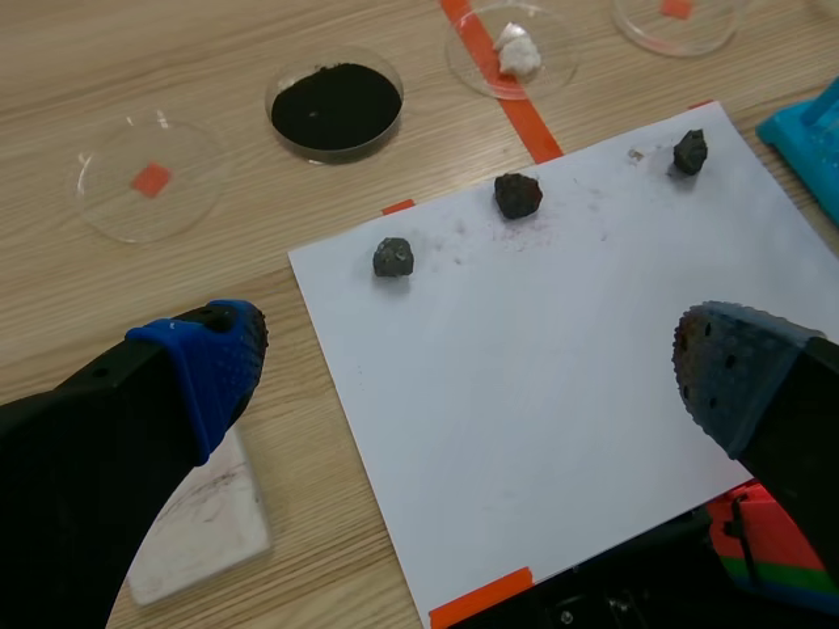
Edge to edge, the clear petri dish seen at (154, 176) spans 91 mm.
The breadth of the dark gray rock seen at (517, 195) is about 25 mm.
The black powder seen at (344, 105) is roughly 80 mm across.
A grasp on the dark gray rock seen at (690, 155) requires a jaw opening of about 19 mm.
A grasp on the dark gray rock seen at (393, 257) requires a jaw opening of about 22 mm.
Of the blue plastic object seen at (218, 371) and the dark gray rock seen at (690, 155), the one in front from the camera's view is the blue plastic object.
